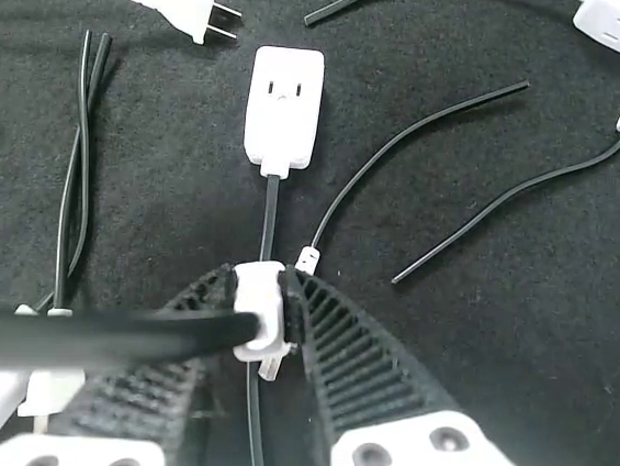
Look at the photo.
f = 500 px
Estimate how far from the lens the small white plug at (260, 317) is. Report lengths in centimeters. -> 12.1
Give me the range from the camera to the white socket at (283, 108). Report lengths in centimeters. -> 20.4
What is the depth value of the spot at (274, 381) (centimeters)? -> 19.3
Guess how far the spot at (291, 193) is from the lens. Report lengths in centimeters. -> 21.3
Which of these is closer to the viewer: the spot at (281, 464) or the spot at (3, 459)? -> spot at (3, 459)
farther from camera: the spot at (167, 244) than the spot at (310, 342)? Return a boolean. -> true
